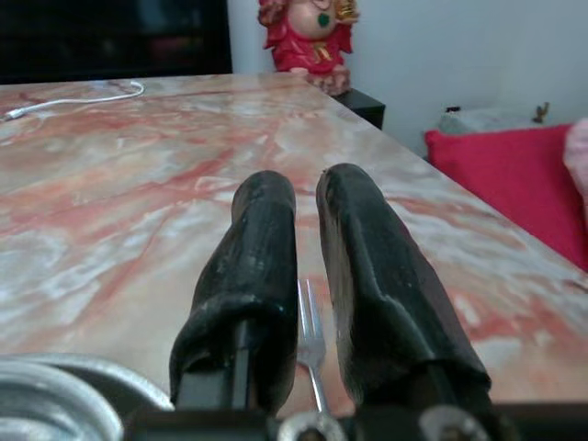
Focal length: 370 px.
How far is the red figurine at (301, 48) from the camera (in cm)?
129.1
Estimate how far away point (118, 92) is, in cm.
67.6
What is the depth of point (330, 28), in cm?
117.5
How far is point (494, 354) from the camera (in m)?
0.221
